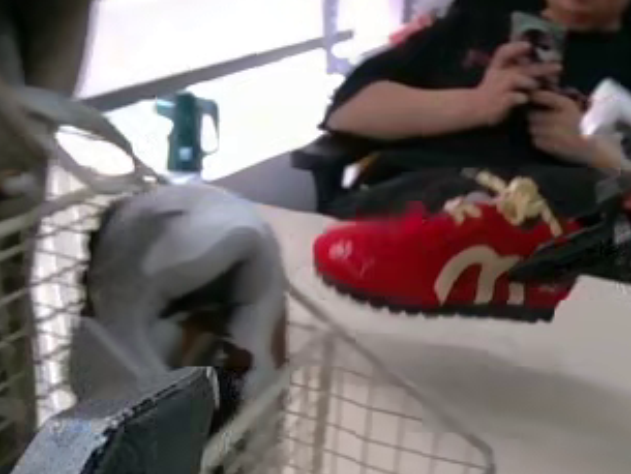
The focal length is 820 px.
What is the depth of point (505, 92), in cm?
113.0
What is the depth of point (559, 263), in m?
0.506
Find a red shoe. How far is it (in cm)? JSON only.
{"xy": [425, 261], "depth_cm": 49.2}
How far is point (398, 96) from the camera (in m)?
1.223
